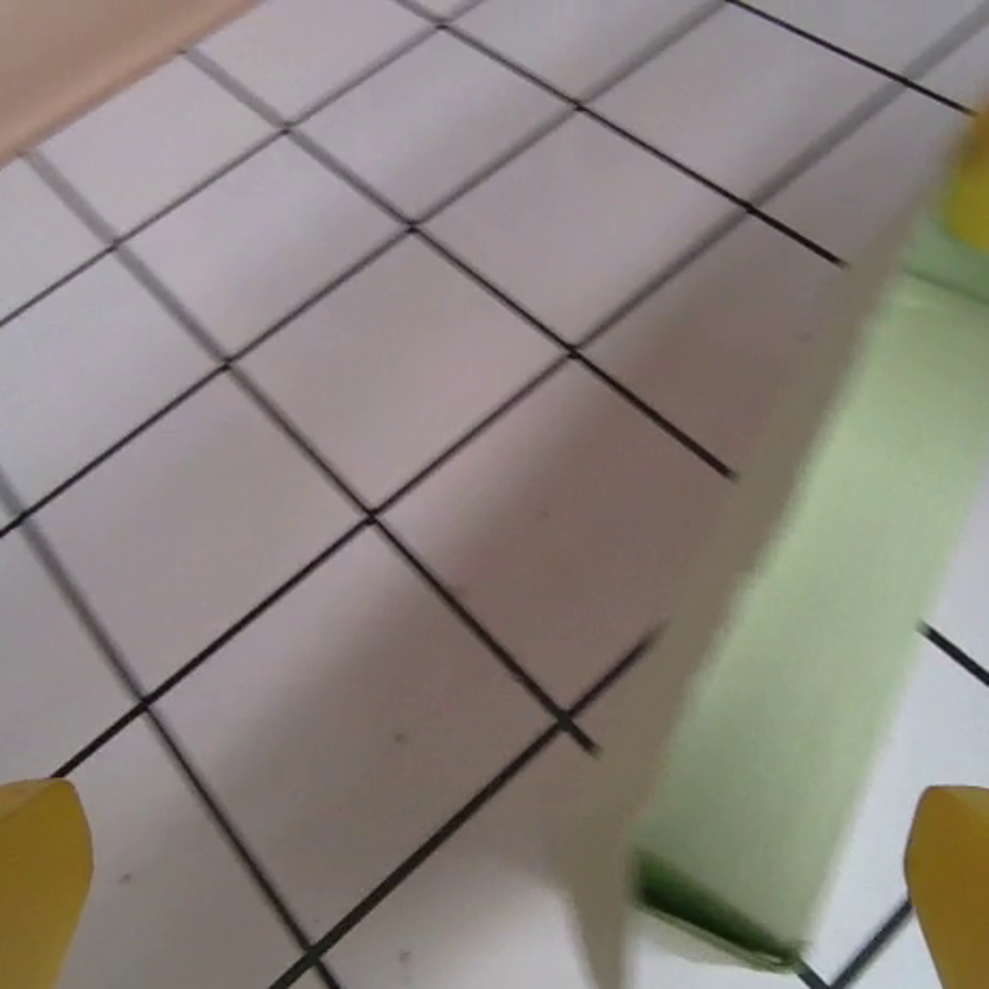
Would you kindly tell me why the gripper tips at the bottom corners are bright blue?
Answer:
They aren't blue; they're yellow.
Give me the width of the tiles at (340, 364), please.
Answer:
Just about 0.093 metres.
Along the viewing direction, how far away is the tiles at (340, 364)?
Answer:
0.339 metres, roughly.
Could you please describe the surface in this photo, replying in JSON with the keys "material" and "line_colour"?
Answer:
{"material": "tile", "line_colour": "dark"}
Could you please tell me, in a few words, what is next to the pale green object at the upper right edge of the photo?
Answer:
Something yellow-orange, touching its upper end.
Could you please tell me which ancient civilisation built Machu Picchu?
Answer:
The Inca civilisation.
